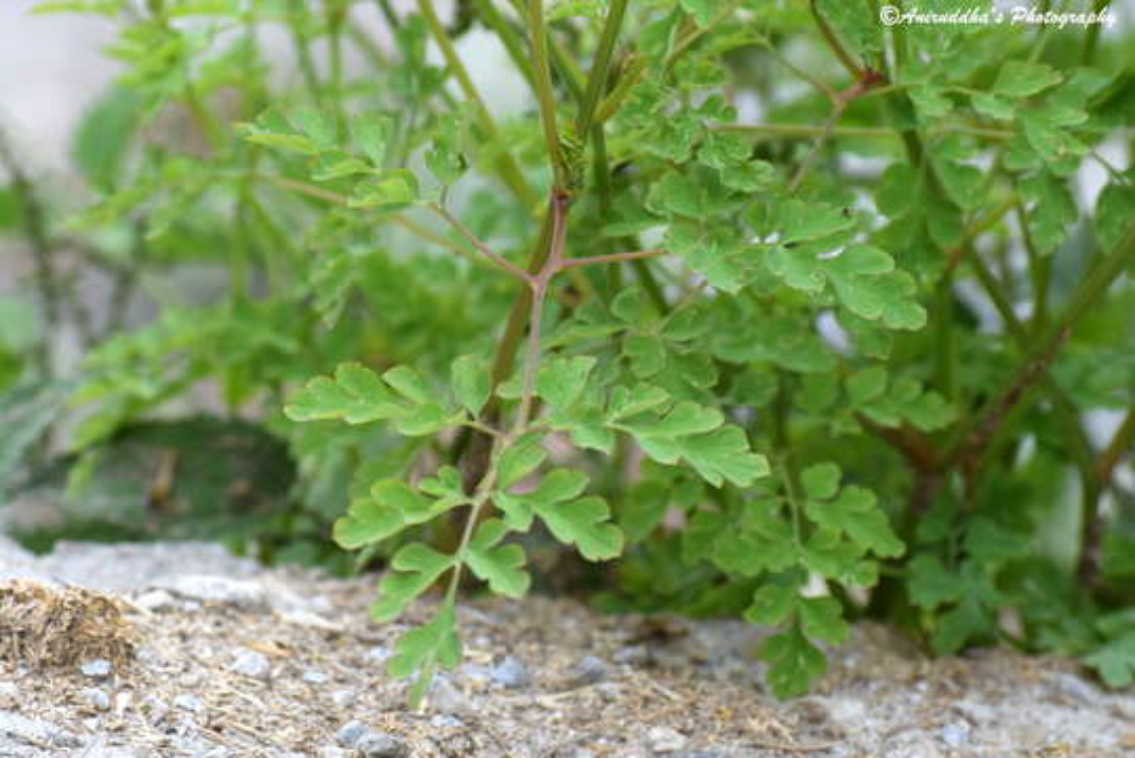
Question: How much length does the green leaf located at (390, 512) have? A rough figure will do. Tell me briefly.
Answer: Tip to tip, the green leaf located at (390, 512) measures about 33 mm.

